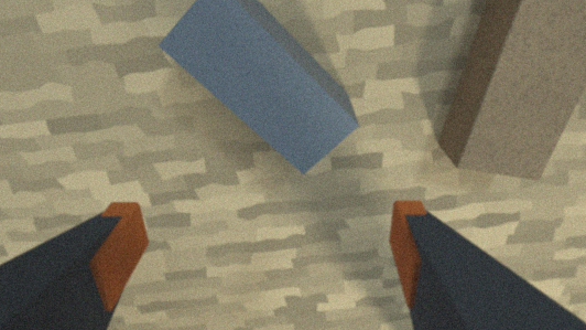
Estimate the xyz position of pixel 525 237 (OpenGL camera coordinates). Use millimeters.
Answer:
(208, -65, -333)

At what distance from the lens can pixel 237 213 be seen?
12.90 inches

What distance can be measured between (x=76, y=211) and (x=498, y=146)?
328mm

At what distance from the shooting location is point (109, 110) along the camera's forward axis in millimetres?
289

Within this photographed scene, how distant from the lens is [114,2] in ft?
0.84

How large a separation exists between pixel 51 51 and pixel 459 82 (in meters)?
0.28

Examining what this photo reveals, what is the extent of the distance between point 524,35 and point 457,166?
3.48 inches

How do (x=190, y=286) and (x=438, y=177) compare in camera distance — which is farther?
(x=190, y=286)

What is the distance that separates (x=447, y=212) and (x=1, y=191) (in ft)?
1.19

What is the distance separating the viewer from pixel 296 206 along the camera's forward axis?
323 millimetres

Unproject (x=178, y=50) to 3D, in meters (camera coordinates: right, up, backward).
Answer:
(-0.059, 0.060, -0.206)

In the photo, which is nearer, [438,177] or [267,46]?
[267,46]

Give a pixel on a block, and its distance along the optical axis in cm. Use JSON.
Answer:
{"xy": [261, 73], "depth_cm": 21.0}

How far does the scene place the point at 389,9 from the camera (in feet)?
0.82

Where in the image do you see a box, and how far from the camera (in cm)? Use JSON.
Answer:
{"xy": [533, 61], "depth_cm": 22.1}

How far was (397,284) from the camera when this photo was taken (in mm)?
360

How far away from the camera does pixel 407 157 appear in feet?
0.98

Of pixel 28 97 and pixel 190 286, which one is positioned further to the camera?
pixel 190 286

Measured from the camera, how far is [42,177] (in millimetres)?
316
